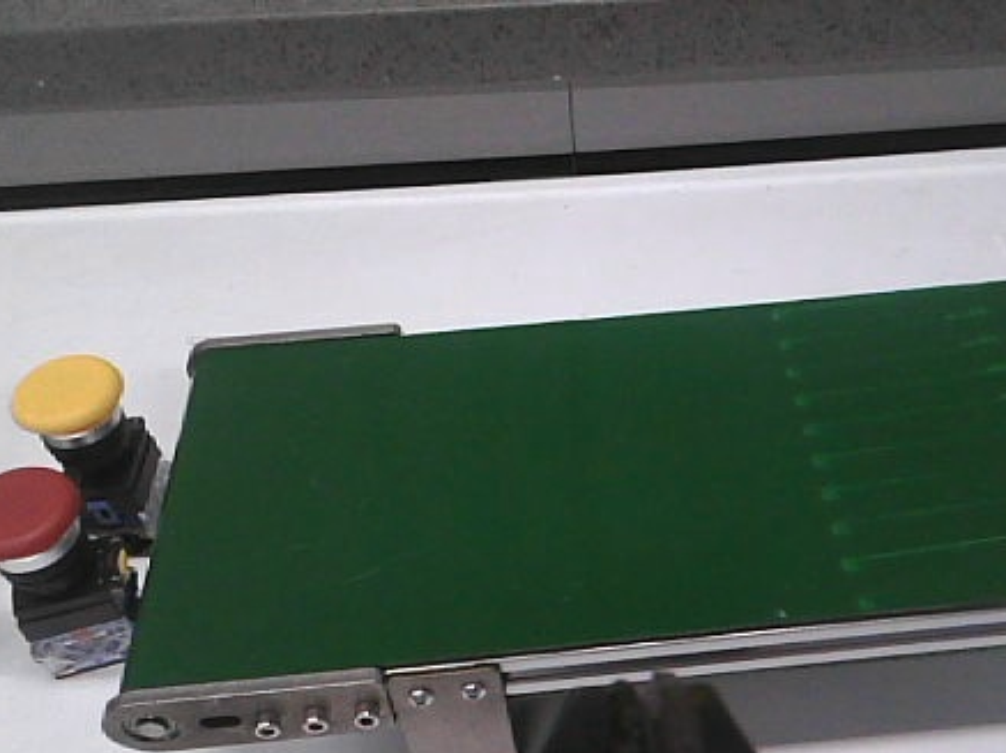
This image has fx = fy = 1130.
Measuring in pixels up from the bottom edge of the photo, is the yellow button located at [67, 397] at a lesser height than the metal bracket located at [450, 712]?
No

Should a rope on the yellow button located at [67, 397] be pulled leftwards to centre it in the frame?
No

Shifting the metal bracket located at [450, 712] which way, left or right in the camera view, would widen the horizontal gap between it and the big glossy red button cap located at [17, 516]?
Right

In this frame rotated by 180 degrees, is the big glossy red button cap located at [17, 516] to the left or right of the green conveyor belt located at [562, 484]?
Right

